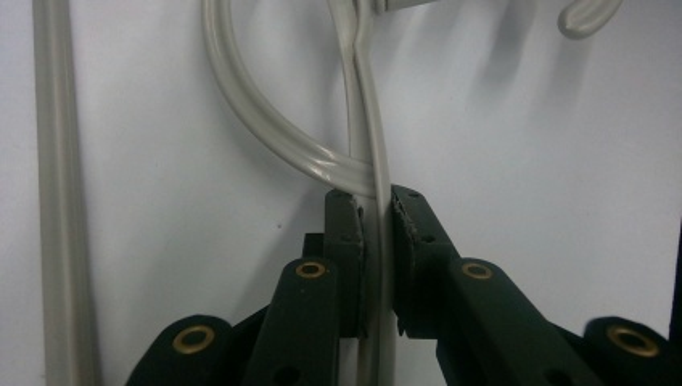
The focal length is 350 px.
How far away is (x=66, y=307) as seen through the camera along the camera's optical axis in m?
0.097

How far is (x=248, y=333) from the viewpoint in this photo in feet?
0.209

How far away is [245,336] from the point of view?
0.063 meters

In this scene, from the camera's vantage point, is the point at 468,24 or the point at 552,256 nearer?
the point at 552,256

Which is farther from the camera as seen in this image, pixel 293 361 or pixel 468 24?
pixel 468 24

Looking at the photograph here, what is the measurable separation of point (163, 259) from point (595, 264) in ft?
0.468

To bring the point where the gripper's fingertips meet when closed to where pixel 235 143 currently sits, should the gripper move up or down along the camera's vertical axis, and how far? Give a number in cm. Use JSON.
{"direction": "up", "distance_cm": 2.4}

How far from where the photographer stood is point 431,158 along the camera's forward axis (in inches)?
4.86

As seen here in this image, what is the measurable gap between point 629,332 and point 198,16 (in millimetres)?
150

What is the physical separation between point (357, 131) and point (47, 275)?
0.098 meters

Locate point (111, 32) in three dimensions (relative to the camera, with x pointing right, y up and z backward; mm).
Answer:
(-80, 56, -121)

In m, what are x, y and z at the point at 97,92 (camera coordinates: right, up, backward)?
(-0.081, 0.034, -0.116)

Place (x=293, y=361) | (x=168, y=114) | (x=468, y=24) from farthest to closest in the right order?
1. (x=468, y=24)
2. (x=168, y=114)
3. (x=293, y=361)

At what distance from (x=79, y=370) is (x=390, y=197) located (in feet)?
0.316

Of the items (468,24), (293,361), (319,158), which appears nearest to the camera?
(293,361)

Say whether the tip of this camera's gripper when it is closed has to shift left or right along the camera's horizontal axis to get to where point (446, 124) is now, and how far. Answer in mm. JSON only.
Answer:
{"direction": "right", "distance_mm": 29}

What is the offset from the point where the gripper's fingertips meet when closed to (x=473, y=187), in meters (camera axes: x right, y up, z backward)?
(0.037, 0.010, -0.009)

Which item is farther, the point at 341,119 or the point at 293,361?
the point at 341,119

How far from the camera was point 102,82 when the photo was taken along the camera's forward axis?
0.117 metres

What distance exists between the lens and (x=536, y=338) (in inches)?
2.09

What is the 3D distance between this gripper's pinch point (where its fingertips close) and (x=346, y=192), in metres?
0.023

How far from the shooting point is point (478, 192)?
0.122 meters

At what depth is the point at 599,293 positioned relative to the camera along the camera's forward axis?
0.385 feet

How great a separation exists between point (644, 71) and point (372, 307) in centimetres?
15.2

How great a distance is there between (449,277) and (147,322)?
0.086m

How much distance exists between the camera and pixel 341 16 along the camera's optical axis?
10.7 cm

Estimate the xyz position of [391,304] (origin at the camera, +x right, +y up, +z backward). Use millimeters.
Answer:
(13, -28, -87)
